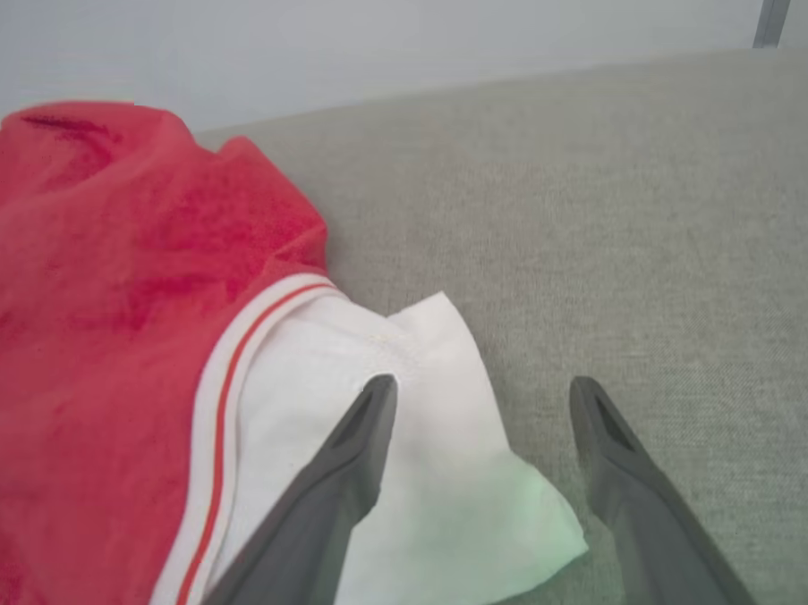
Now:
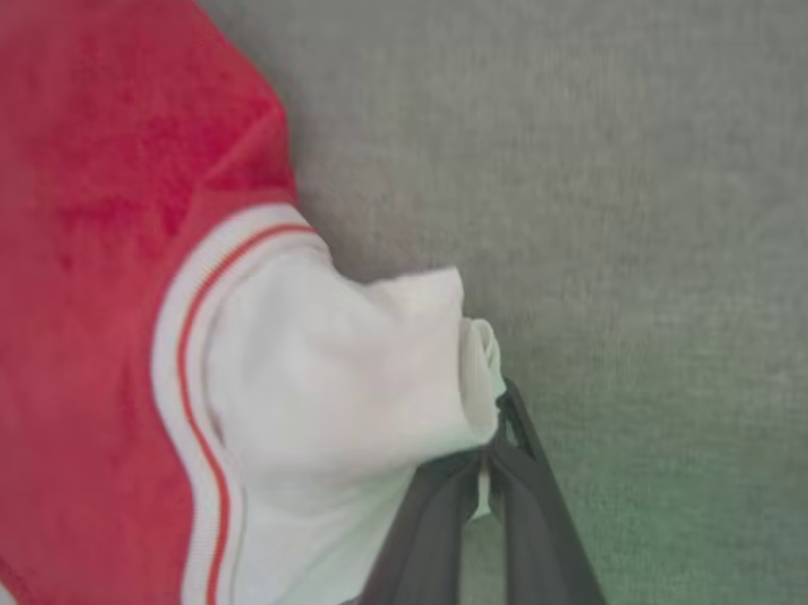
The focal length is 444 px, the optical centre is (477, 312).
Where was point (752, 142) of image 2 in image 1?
[644, 230]
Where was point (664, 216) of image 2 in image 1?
[593, 274]
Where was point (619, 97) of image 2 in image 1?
[554, 214]
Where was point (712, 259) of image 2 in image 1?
[630, 296]
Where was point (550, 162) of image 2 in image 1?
[512, 251]
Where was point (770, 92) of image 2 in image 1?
[652, 205]
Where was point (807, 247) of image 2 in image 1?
[694, 283]
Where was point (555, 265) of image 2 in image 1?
[519, 309]
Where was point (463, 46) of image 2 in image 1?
[451, 195]
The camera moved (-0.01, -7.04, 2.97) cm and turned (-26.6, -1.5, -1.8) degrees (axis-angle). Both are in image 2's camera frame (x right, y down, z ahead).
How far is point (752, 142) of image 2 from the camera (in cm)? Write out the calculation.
In image 1: (644, 230)
Lens distortion: small
Without the rotation = (644, 230) rotated by (26.6, 1.5, 1.8) degrees = (705, -18)
Shift in y = -18 − 142 = -160 px
Pixels from centre = -18 − 312 = -330 px
Depth = (focal length × move down − pixels from centre × move ahead) ÷ shift = (444 × (-7.04) − (-330) × 2.97) ÷ (-160) = (-3125.76 − (-980.1)) ÷ (-160) = -2145.66 ÷ (-160) = 13.4 cm
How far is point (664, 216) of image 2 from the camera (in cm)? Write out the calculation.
In image 1: (593, 274)
Lens distortion: small
Without the rotation = (593, 274) rotated by (26.6, 1.5, 1.8) degrees = (631, 44)
Shift in y = 44 − 216 = -172 px
Pixels from centre = 44 − 312 = -268 px
Depth = (focal length × move down − pixels from centre × move ahead) ÷ shift = (444 × (-7.04) − (-268) × 2.97) ÷ (-172) = (-3125.76 − (-795.96)) ÷ (-172) = -2329.8 ÷ (-172) = 13.5 cm
